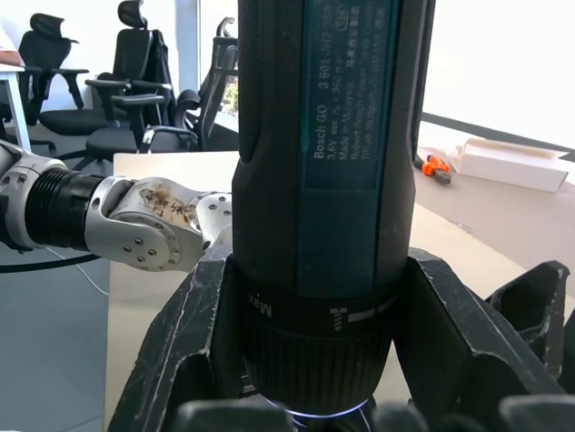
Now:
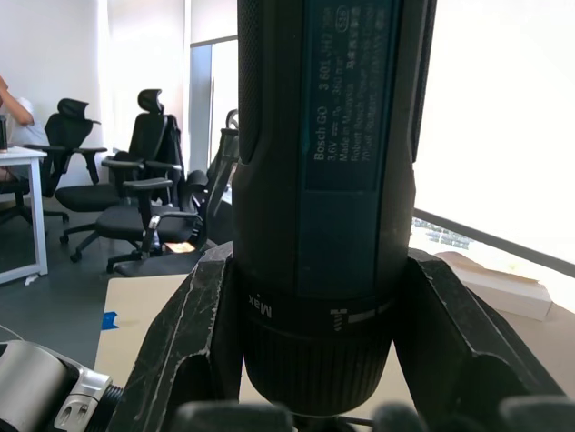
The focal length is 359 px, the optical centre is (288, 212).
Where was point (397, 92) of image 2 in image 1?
on the gripper
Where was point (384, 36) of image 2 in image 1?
on the gripper
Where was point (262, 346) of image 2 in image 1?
on the gripper
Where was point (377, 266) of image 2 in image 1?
on the gripper
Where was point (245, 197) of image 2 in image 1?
on the gripper
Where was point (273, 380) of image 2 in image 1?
on the gripper
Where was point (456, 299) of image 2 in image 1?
on the gripper
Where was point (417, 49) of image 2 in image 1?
on the gripper
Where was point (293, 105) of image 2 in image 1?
on the gripper
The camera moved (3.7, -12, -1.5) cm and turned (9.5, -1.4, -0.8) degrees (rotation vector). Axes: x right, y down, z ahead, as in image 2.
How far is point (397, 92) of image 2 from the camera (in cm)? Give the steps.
Match in image 1: it moves with the camera, so can't triangulate
Estimated depth ≈ 6.1 cm
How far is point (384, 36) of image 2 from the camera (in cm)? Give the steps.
Match in image 1: it moves with the camera, so can't triangulate
Estimated depth ≈ 5.8 cm
